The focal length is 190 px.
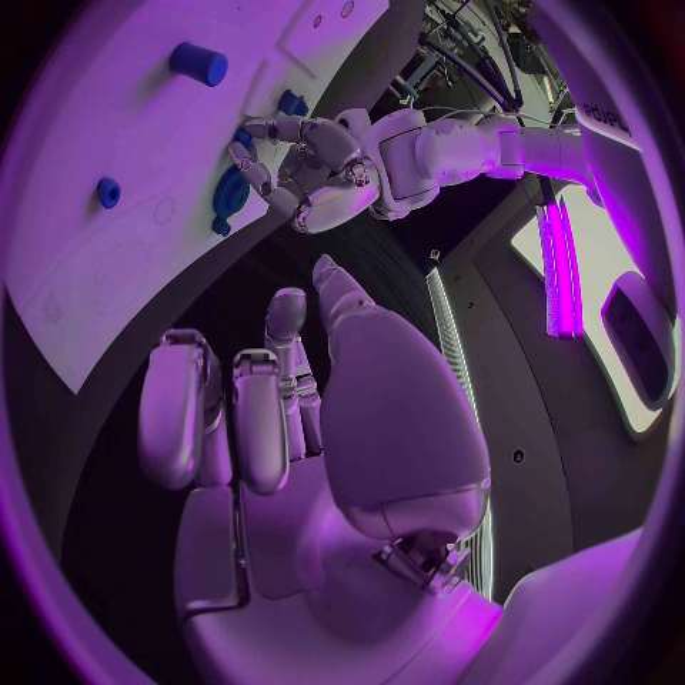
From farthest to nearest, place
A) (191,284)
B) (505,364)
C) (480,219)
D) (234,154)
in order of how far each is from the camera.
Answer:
(480,219)
(505,364)
(191,284)
(234,154)

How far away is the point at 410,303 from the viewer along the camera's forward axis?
2003mm

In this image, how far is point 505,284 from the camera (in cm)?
155.9

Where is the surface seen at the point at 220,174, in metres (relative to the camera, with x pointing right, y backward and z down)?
(-0.131, -0.161, -0.150)

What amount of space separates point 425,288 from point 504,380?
1.66 m

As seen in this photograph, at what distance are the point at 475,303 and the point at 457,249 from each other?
1.08 metres

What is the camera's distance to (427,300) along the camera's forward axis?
2444 millimetres

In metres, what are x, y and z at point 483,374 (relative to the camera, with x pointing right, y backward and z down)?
(1.333, -1.451, 0.241)

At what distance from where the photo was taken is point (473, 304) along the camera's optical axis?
1874 mm

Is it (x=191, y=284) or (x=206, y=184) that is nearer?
(x=206, y=184)

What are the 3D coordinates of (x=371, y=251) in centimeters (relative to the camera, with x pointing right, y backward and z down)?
(36.2, -191.9, -75.8)

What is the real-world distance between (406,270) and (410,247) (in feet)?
1.89

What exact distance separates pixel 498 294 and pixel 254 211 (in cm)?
229.5

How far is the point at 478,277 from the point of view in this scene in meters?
1.94

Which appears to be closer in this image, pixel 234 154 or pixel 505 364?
pixel 234 154

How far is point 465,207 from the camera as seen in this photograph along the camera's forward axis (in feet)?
7.34

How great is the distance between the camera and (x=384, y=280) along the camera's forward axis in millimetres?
1829

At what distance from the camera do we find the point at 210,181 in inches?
6.09

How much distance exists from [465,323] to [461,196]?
63.93 inches

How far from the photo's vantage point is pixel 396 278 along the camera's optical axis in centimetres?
202.8

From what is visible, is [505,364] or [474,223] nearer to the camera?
[505,364]

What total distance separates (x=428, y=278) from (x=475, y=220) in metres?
1.10

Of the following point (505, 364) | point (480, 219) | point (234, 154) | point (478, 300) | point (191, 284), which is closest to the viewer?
point (234, 154)
